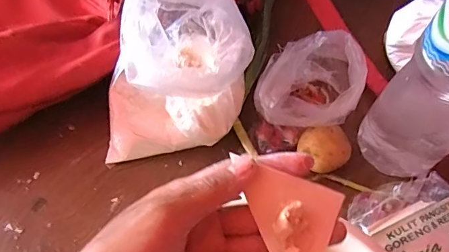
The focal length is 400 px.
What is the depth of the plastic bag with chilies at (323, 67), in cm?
41.4
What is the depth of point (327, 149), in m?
0.40
